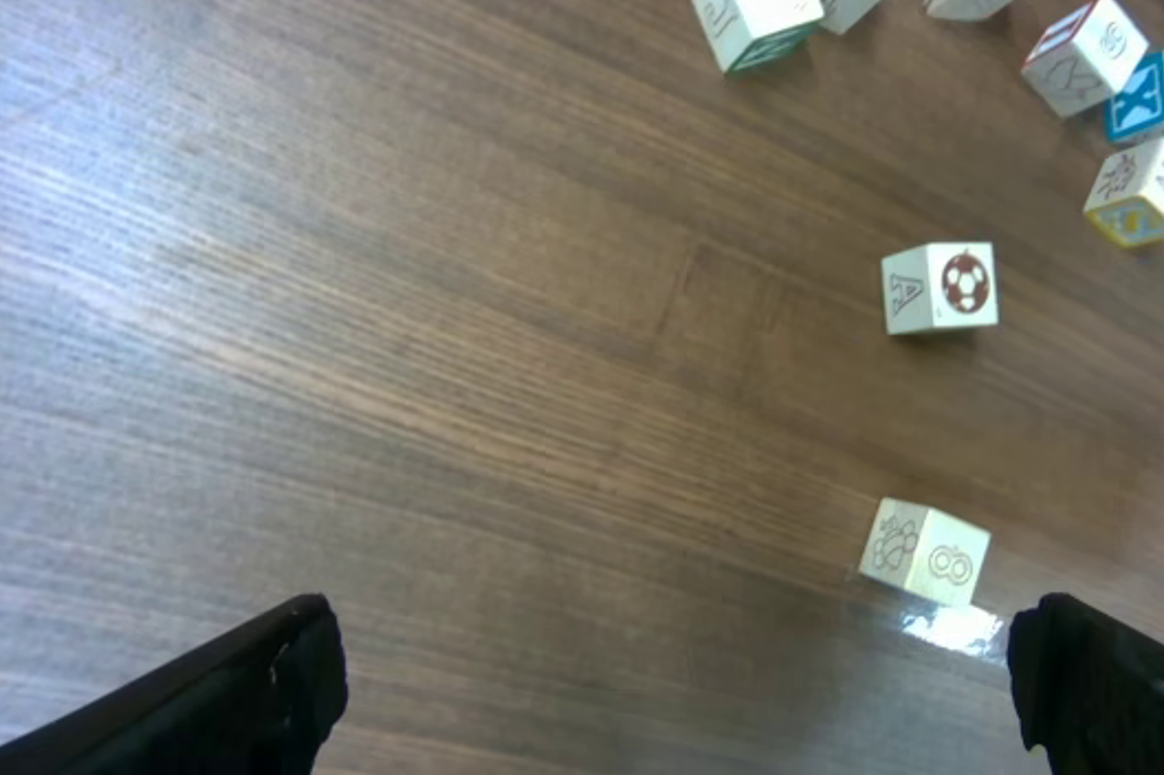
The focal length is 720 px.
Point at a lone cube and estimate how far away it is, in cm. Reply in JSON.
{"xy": [929, 549], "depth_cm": 24.8}
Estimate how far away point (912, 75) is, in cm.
29.0
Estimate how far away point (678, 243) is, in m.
0.254
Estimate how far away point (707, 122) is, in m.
0.259
